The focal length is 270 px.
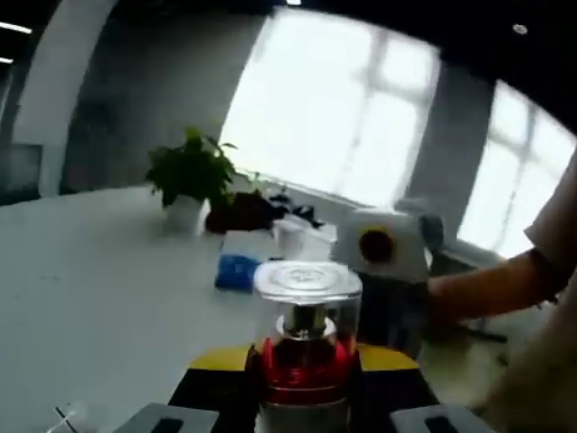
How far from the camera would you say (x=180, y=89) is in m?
2.222

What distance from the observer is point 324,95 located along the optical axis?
2112mm

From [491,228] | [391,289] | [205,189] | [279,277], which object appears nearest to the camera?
[279,277]

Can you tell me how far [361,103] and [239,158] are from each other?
1167 mm

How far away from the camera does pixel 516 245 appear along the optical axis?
1.878m

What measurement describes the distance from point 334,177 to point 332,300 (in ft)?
7.257

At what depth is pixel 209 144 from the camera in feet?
3.085

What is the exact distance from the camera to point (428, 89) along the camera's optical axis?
6.282ft

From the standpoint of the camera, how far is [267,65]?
212.8cm

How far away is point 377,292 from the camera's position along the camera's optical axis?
0.602 ft

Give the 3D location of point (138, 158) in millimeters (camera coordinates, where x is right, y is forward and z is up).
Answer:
(-1539, 2367, 617)

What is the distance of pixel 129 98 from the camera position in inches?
89.28

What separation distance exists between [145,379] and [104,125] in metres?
3.048

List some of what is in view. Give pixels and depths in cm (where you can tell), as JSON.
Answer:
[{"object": "pump bottle", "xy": [304, 376], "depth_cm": 8.3}, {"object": "potted plant", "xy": [193, 175], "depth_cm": 86.3}, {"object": "white table", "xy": [55, 300]}]

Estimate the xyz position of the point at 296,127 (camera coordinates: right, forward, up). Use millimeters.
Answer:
(63, 2199, 772)

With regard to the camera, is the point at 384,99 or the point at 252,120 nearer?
the point at 384,99

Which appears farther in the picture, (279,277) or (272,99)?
(272,99)

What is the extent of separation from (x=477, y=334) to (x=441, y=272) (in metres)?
0.971
